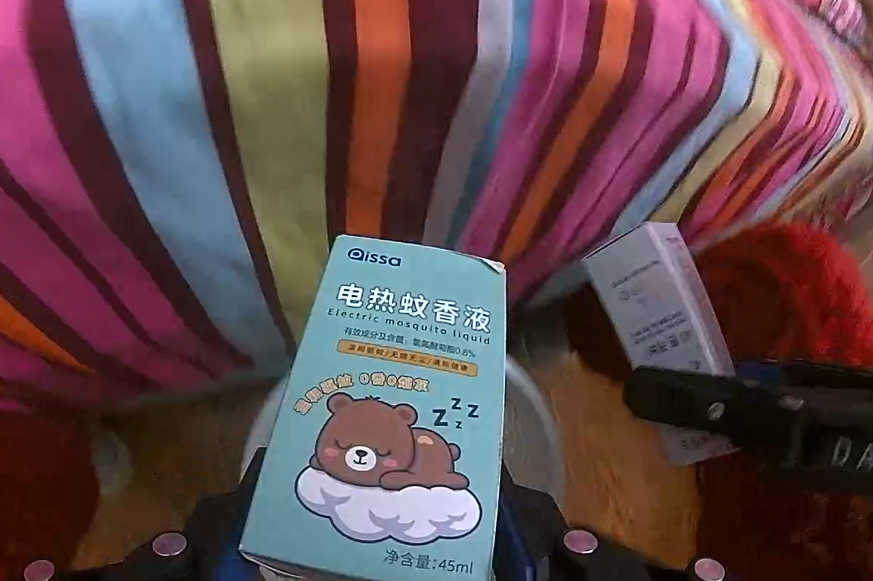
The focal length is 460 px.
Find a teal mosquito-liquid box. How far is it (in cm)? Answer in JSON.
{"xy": [375, 487], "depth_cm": 8.3}
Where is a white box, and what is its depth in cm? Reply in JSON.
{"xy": [653, 296], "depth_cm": 13.1}
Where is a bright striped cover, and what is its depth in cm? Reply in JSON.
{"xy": [86, 115], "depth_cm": 9.8}
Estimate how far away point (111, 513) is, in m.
0.47
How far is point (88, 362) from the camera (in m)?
0.22
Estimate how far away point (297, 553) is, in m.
0.08
